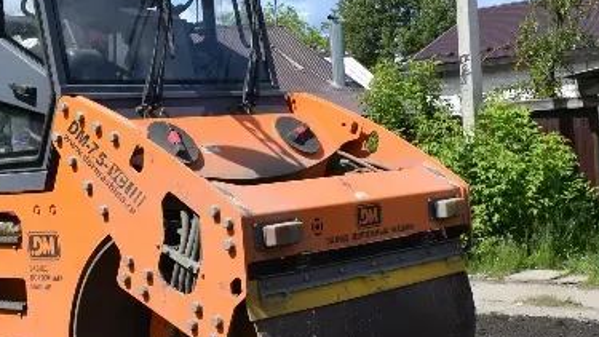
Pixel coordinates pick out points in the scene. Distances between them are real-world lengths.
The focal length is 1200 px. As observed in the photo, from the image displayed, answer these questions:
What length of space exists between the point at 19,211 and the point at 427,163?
2.06 m

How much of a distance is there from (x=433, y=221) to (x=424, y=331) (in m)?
0.53

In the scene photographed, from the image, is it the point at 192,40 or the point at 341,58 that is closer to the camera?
the point at 192,40

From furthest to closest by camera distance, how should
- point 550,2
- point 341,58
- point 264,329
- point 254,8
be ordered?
1. point 341,58
2. point 550,2
3. point 254,8
4. point 264,329

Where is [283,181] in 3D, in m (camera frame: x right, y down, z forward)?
(-0.08, 0.06, 5.55)

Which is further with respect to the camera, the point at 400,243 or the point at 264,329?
the point at 400,243

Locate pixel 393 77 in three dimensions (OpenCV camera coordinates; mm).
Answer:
(1153, -1121, 14825)

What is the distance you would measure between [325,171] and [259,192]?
106 centimetres

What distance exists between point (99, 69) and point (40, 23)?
366 millimetres

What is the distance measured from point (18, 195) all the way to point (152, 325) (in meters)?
0.94

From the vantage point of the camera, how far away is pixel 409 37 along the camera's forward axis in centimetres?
5083

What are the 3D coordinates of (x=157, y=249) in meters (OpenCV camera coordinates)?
(-0.59, 0.34, 4.97)

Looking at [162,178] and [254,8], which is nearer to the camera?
[162,178]

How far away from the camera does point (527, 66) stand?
19.4m

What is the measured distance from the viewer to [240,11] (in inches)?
261

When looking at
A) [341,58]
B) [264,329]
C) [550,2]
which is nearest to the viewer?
[264,329]

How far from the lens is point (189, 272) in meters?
4.89

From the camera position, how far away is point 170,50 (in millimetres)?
6082

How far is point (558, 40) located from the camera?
18218 millimetres

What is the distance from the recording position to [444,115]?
14.6m

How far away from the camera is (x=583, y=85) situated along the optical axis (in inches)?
517

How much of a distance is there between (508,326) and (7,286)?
4.67m

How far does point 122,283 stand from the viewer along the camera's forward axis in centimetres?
511
